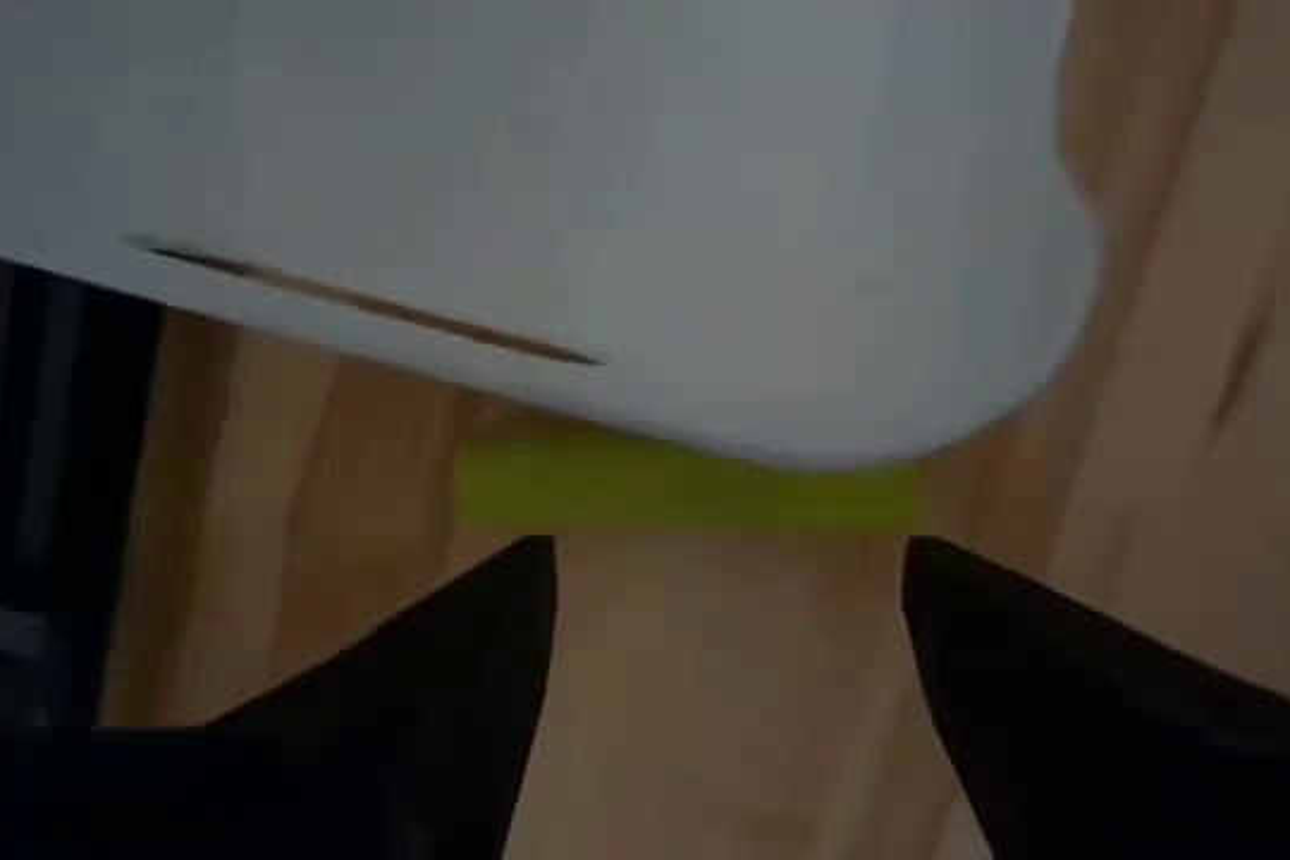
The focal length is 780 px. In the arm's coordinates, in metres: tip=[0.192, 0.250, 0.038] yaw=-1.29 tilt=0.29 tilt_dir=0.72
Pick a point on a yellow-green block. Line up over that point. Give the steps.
Yellow-green block: at (689, 488)
Going straight down, the gripper lands at: (748, 529)
Error right in the image ≈ -0.010 m
Error up in the image ≈ 0.007 m
Image right, in the arm's axes = (cos(yaw), sin(yaw)) = (cos(-1.29), sin(-1.29)) = (0.277, -0.961)
Image up, in the arm's axes = (-sin(yaw), cos(yaw)) = (0.961, 0.277)
Move = error right · image right + error up · image up = -0.010 · (0.277, -0.961) + 0.007 · (0.961, 0.277) = (0.004, 0.012) m
New position = tip + move = (0.192, 0.250) + (0.004, 0.012) = (0.196, 0.262) m
Length of the move = √(0.004² + 0.012²) = 0.013 m
Lined up already (within 0.02 m)? 0.013 < 0.02, so yes
